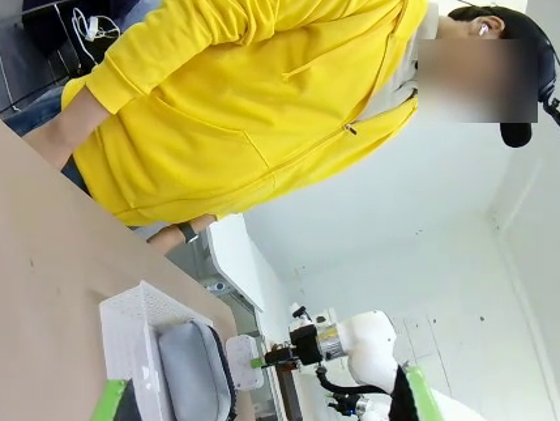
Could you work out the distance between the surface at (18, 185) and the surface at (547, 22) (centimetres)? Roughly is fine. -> 304 centimetres
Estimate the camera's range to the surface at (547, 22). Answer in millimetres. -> 2494 millimetres
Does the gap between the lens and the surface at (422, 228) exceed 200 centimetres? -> yes
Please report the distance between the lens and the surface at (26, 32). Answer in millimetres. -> 2131 millimetres
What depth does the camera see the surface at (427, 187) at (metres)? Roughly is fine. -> 3.29 metres
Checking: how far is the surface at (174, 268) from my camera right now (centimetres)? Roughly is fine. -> 97 centimetres
